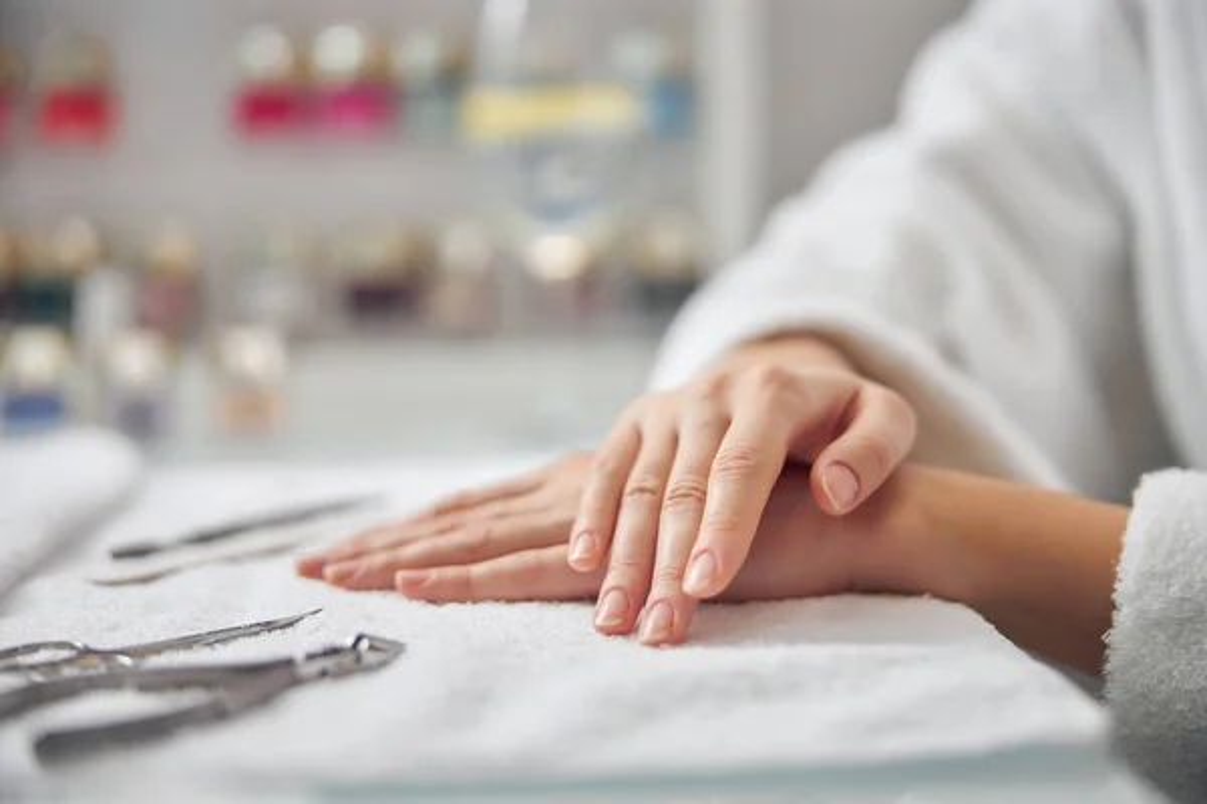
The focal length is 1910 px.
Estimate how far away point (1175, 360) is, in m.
0.760
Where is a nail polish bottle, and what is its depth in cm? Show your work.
Position in the image: (171, 286)
Endpoints: (169, 340), (174, 226)
Size in the image = √((174 - 169)² + (340 - 226)²) = 114 px
Real size ≈ 8.4 cm
Depth = focal length × real size / size in the image = 1910 × 8.4 / 114 = 140.7 cm
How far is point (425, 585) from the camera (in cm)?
51.7
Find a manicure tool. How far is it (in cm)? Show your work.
Position in the image: (240, 527)
Endpoints: (109, 555), (379, 497)
Size in the image = √((379 - 109)² + (555 - 497)²) = 276 px
Real size ≈ 8.8 cm
Depth = focal length × real size / size in the image = 1910 × 8.8 / 276 = 60.9 cm
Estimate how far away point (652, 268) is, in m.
1.403
